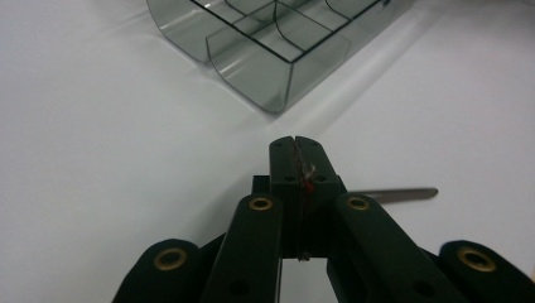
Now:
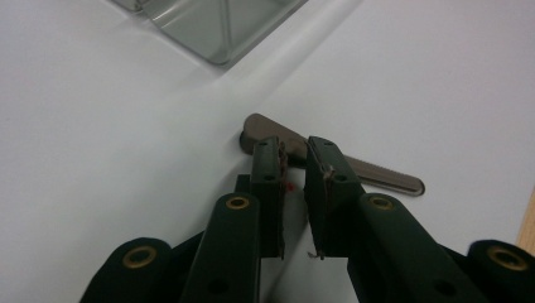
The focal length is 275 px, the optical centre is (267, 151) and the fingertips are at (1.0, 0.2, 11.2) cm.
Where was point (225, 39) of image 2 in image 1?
[282, 95]
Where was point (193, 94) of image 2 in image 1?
[248, 136]
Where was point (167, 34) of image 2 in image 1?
[229, 84]
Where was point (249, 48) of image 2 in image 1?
[297, 101]
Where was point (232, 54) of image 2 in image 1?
[285, 107]
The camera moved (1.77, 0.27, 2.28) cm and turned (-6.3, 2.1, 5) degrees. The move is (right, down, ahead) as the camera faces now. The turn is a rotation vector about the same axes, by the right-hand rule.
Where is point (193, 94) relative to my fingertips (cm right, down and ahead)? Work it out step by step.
Same point in image 1: (248, 136)
Lens distortion: small
Without the rotation = (248, 136) rotated by (6.3, -2.1, -5) degrees = (235, 107)
Shift in x = 235 - 193 = 42 px
Pixels from centre = 235 - 267 = -32 px
Depth = (focal length * move right - pixels from centre * move ahead) / shift = (275 * 1.77 - (-32) * 2.28) / 42 = (486.75 - (-72.96)) / 42 = 559.71 / 42 = 13.3 cm
Right of the camera = (x - centre x) * depth / focal length = (193 - 267) * 13.3 / 275 = -3.6 cm
Down from the camera = (y - centre y) * depth / focal length = (94 - 151) * 13.3 / 275 = -2.8 cm
From the fingertips = (right, down, depth) - fingertips = (-3.6, -2.8, 13.3) - (1.0, 0.2, 11.2) = (-4.6, -3.0, 2.1) cm
Between the fingers? no
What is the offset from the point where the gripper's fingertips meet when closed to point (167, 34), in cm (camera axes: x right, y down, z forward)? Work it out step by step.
Same point in image 1: (229, 84)
Lens distortion: small
Without the rotation = (229, 84) rotated by (6.3, -2.1, -5) degrees = (210, 55)
Shift in x = 210 - 167 = 43 px
Pixels from centre = 210 - 267 = -57 px
Depth = (focal length * move right - pixels from centre * move ahead) / shift = (275 * 1.77 - (-57) * 2.28) / 43 = (486.75 - (-129.96)) / 43 = 616.71 / 43 = 14.3 cm
Right of the camera ~ -5.3 cm
Down from the camera ~ -6.2 cm
From the fingertips = (right, down, depth) - fingertips = (-5.3, -6.2, 14.3) - (1.0, 0.2, 11.2) = (-6.3, -6.4, 3.1) cm
Between the fingers? no
